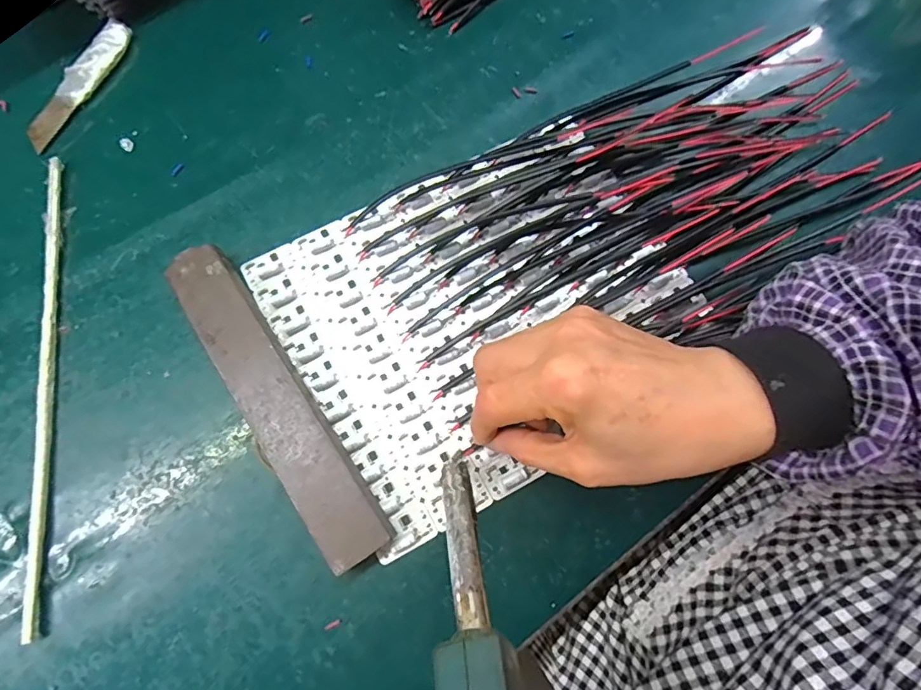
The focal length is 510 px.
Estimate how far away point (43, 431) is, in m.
0.291
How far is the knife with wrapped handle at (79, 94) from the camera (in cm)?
34.9
